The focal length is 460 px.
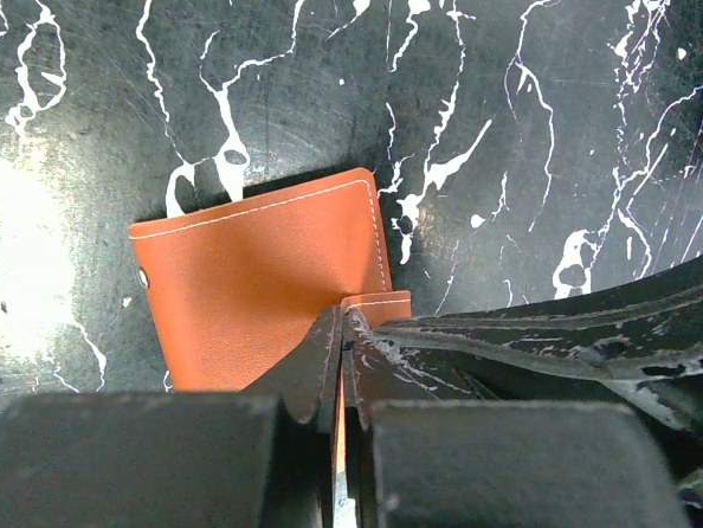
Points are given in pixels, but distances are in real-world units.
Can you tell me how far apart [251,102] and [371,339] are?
0.084 meters

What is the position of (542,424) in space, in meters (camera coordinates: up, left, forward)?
(-0.011, -0.014, 0.033)

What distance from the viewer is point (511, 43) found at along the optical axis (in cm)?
17.3

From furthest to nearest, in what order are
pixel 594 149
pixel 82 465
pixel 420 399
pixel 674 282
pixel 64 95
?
pixel 594 149
pixel 64 95
pixel 674 282
pixel 420 399
pixel 82 465

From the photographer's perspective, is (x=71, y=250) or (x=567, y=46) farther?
(x=567, y=46)

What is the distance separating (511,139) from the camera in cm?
18.3

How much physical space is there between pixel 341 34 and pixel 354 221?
61 millimetres

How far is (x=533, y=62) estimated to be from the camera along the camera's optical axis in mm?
178

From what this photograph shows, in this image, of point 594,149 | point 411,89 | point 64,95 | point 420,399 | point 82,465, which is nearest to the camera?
point 82,465

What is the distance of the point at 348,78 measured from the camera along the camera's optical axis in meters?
0.154

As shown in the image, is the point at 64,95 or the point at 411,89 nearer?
the point at 64,95

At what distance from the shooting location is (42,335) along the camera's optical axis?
138 millimetres

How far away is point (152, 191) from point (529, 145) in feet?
0.471

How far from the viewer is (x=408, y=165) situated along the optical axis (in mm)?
169

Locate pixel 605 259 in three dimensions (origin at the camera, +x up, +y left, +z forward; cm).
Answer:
(0.2, -11.9, 21.7)

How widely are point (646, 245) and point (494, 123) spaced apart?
111 mm

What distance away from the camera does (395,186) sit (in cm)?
16.9

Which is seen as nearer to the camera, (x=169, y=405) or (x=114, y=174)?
(x=169, y=405)

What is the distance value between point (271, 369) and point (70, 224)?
85 mm

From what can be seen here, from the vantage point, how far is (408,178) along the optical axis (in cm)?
17.0

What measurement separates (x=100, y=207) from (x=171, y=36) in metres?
0.055

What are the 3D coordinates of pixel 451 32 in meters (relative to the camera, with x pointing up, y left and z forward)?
(0.083, -0.036, 0.163)

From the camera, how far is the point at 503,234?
192 millimetres
